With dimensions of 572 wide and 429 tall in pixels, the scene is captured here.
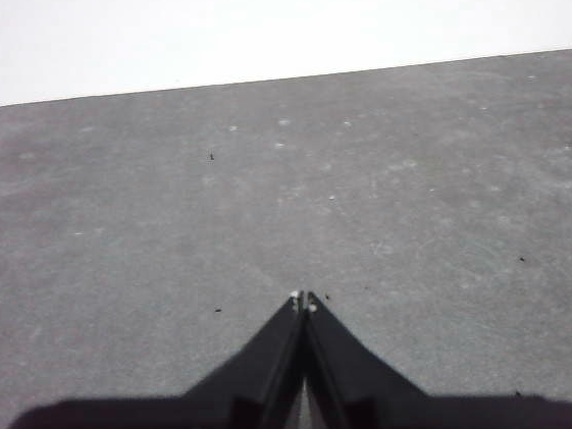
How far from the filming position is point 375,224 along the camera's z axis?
38.3 centimetres

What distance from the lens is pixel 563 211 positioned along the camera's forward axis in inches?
15.00

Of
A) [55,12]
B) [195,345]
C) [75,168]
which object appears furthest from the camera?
[55,12]

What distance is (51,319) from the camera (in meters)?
0.314

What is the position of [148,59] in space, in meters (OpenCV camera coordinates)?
(-0.209, -0.236, 0.715)

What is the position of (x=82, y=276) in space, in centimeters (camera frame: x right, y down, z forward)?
(-15.0, 4.6, 34.9)

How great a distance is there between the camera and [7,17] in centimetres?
66.0

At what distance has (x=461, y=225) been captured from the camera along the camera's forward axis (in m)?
0.373

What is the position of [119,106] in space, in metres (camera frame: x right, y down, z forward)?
(-0.240, -0.157, 0.682)

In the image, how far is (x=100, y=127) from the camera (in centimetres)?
61.2

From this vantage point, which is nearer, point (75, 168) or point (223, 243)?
point (223, 243)

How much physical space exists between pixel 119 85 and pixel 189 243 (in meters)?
0.454

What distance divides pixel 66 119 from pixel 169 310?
1.465 feet

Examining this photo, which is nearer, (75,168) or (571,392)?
(571,392)

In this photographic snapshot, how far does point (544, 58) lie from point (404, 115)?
358 mm

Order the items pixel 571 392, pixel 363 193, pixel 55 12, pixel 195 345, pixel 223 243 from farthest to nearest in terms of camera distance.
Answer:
pixel 55 12, pixel 363 193, pixel 223 243, pixel 195 345, pixel 571 392

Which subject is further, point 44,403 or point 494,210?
point 494,210

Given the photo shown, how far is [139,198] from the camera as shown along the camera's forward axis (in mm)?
445

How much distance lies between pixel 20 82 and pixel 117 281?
0.520m

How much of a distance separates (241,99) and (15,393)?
1.656ft

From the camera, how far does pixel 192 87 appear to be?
2.449 feet

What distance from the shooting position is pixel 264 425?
7.5 cm

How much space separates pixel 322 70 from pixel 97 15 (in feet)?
1.126
